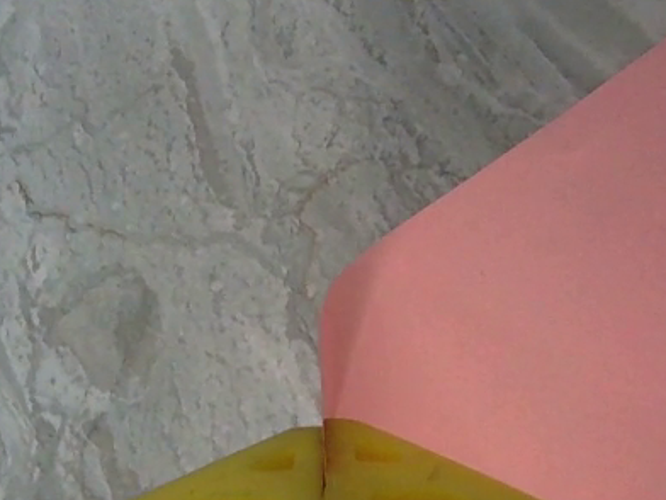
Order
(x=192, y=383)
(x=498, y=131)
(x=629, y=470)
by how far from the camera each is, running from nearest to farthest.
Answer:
(x=629, y=470), (x=498, y=131), (x=192, y=383)

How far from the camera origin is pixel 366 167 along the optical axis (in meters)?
0.137

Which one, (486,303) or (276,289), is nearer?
(486,303)

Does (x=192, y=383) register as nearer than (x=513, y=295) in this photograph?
No

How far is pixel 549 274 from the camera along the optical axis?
106 mm

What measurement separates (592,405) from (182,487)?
62 millimetres

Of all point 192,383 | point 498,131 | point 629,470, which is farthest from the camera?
point 192,383

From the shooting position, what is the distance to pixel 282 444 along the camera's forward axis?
8.6 cm

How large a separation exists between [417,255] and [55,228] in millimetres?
106

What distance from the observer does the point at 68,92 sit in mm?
181

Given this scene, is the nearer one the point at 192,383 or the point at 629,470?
the point at 629,470

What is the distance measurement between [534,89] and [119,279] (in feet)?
0.345

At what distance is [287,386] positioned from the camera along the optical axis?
0.138m

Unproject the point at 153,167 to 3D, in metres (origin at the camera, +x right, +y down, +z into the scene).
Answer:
(-0.045, -0.021, 0.163)

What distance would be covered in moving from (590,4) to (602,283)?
54 millimetres

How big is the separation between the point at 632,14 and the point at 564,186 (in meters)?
0.038

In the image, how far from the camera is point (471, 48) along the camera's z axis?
130 mm

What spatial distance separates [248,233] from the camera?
5.81 inches

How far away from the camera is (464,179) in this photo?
0.128 metres

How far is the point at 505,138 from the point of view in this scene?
0.410ft

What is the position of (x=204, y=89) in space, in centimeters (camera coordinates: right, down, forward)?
(-3.1, -3.9, 15.9)

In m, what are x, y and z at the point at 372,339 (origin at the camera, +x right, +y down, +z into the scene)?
(0.007, 0.016, 0.119)

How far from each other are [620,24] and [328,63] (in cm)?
5.9
